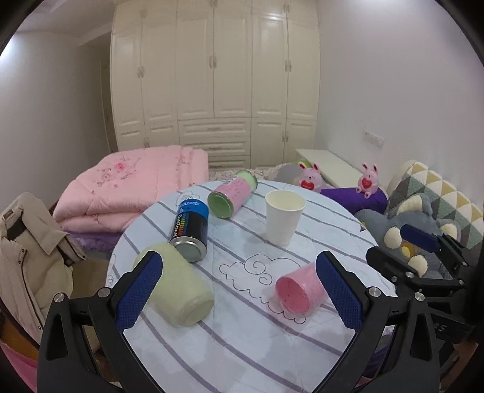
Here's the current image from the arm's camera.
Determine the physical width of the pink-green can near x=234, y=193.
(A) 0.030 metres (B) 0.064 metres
B
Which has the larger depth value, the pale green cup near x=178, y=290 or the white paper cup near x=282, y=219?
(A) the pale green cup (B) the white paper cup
B
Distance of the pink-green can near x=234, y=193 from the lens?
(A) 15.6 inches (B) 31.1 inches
A
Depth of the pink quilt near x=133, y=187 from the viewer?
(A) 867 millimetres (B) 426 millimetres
A
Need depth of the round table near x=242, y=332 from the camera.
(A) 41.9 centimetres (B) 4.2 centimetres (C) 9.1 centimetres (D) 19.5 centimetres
D
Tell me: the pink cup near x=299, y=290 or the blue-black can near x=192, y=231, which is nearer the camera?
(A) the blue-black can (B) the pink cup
B
